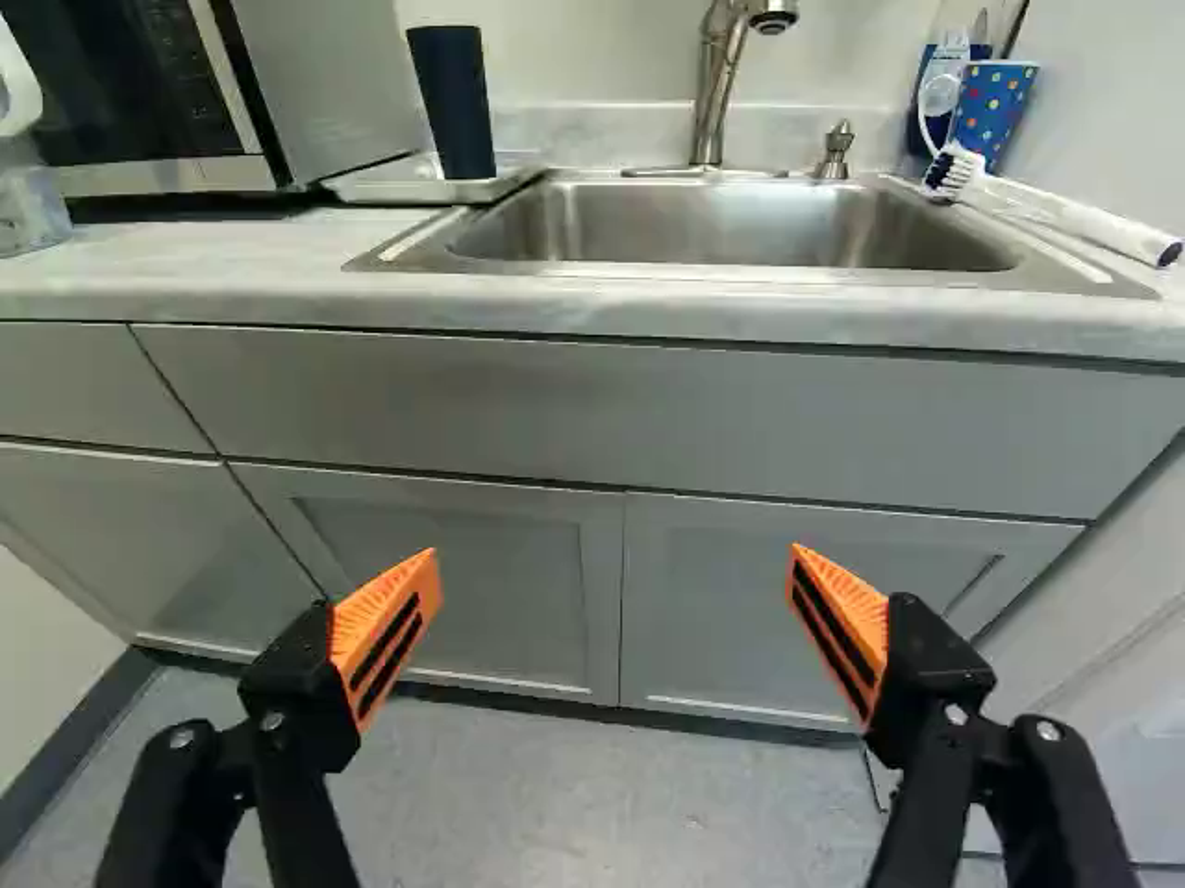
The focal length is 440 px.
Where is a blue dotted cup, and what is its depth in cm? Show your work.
Pixel: (993, 93)
Edge pixels: (959, 100), (1019, 120)
Apparent span = sqrt((1019 - 959)**2 + (120 - 100)**2) = 63 px
True span ~ 8.2 cm
Depth = focal length * true span / apparent span = 440 * 8.2 / 63 = 57.3 cm
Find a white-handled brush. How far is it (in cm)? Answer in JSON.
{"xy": [956, 176], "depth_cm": 50.3}
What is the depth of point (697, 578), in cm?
54.3
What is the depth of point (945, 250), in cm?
48.5
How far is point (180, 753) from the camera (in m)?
0.095
